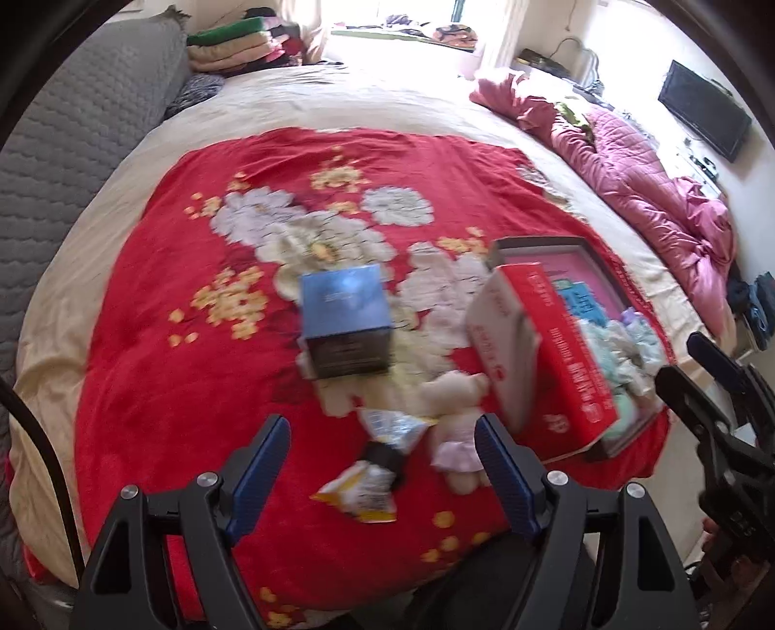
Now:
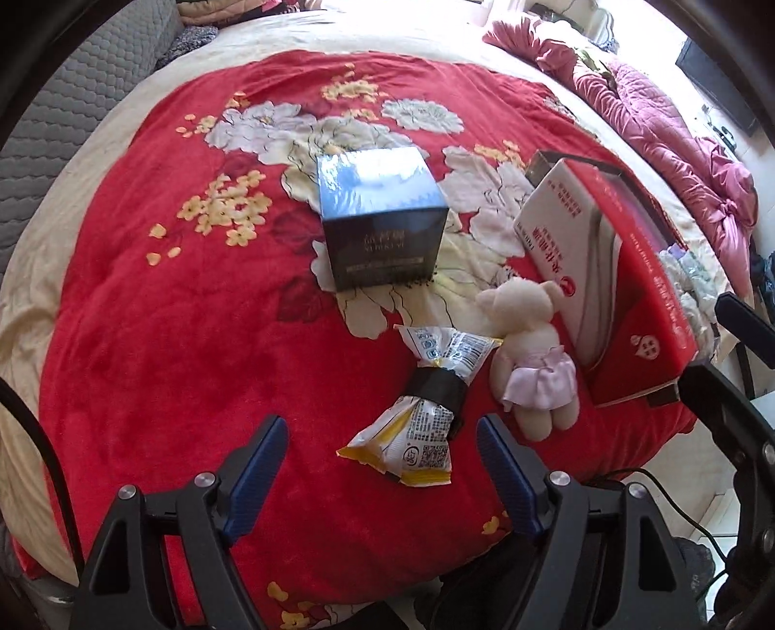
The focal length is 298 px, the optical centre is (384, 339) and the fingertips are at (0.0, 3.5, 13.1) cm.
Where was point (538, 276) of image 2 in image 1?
[477, 364]
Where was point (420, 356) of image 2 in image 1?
[371, 433]
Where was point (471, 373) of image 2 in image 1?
[409, 445]
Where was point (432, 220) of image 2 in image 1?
[382, 334]
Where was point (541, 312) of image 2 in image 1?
[467, 400]
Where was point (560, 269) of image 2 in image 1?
[495, 358]
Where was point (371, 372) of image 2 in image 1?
[338, 442]
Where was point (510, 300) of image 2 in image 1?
[442, 392]
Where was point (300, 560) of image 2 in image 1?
[285, 571]
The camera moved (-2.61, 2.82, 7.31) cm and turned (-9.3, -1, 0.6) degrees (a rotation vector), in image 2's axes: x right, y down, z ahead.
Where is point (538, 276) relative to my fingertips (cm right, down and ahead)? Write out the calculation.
Match in image 1: (477, 364)
Lens distortion: too large to triangulate
Depth by eye ~ 22.2 cm
Right of the camera ~ 12.9 cm
Down from the camera ~ -5.2 cm
Offset = (right, down, depth) - fingertips = (12.9, -5.2, 22.2) - (0.0, 3.5, 13.1) = (12.9, -8.7, 9.1) cm
Would the fingertips close on that exact spot? no
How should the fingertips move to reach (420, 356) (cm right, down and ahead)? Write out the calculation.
Match in image 1: (371, 433)
Lens distortion: small
Without the rotation = (371, 433) rotated by (9.3, 1, -0.6) degrees = (377, 382)
Disparity in x = 377 - 420 = -43 px
Pixels from centre = 377 - 384 = -7 px
Depth = (focal length * move right - pixels from centre * move ahead) / disparity = (298 * (-2.61) - (-7) * 7.31) / (-43) = (-777.78 - (-51.17)) / (-43) = -726.61 / (-43) = 16.9 cm
Right of the camera = (x - centre x) * depth / focal length = (420 - 384) * 16.9 / 298 = 2.0 cm
Down from the camera = (y - centre y) * depth / focal length = (356 - 339) * 16.9 / 298 = 1.0 cm
Offset = (right, down, depth) - fingertips = (2.0, 1.0, 16.9) - (0.0, 3.5, 13.1) = (2.0, -2.5, 3.8) cm
Would the fingertips close on that exact spot? no
